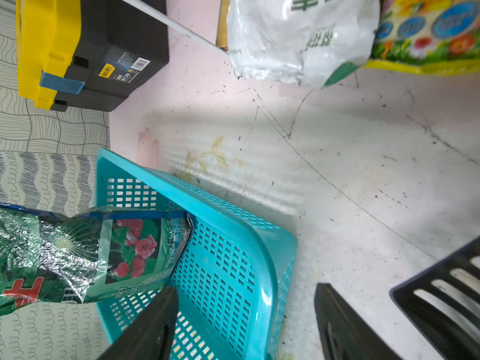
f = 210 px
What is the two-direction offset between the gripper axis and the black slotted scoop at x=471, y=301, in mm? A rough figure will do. right 138, then down 30
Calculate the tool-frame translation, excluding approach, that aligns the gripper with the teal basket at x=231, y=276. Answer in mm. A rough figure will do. left 18, then down 139
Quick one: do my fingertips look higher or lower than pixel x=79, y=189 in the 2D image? lower
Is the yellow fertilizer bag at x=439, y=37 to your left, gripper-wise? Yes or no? no
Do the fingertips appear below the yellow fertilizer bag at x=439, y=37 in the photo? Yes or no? yes
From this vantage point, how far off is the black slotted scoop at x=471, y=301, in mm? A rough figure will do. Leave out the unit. 124
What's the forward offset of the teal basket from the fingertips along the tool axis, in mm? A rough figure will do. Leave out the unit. 125
